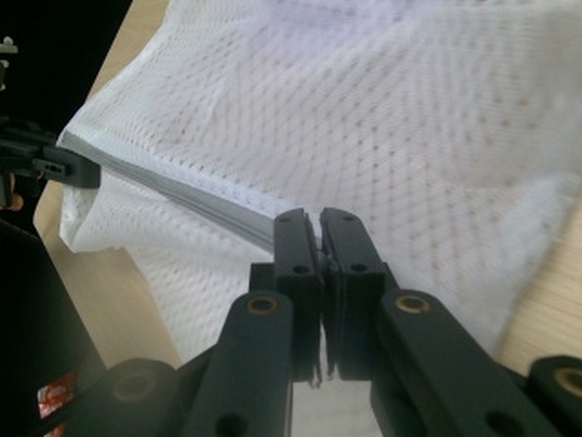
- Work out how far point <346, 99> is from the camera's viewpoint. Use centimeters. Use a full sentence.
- The distance from the camera to point <346, 99> comes out to 16.7 centimeters.
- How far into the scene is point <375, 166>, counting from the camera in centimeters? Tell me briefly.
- Point <375, 166> is at a depth of 15.2 centimeters.
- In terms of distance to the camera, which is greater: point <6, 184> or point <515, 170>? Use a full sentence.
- Out of point <6, 184> and point <515, 170>, the one further from the camera is point <6, 184>.
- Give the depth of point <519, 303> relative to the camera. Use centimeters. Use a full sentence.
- Relative to the camera, point <519, 303> sits at a depth of 11.1 centimeters.
